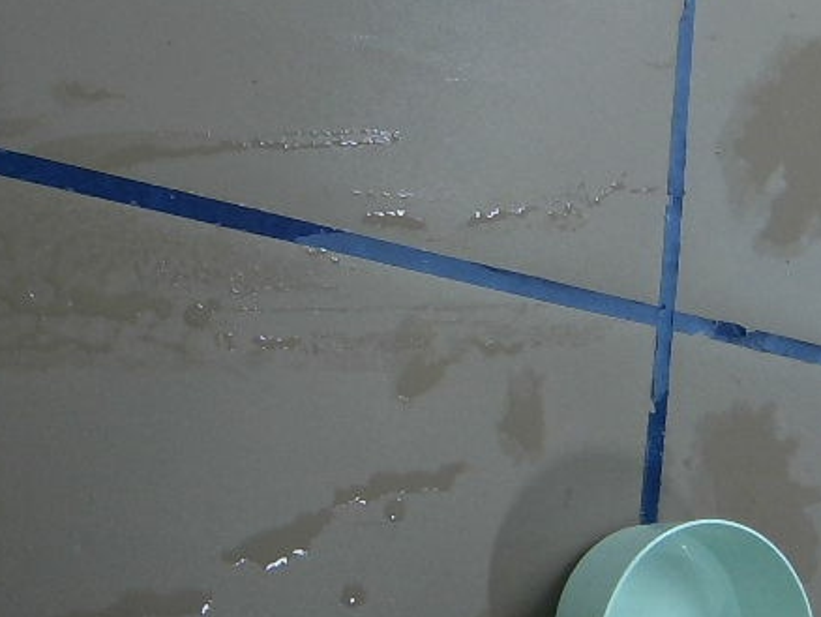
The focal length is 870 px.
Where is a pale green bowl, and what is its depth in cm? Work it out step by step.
Location: (703, 591)
Edge pixels: (563, 592), (803, 592)
Size in pixels = 803 - 563 = 240 px
Real size ≈ 10.7 cm
Depth = focal length * real size / size in pixels = 870 * 10.7 / 240 = 38.8 cm
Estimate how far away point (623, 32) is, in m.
0.441
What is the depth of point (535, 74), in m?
0.419
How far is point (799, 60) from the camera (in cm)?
48.3
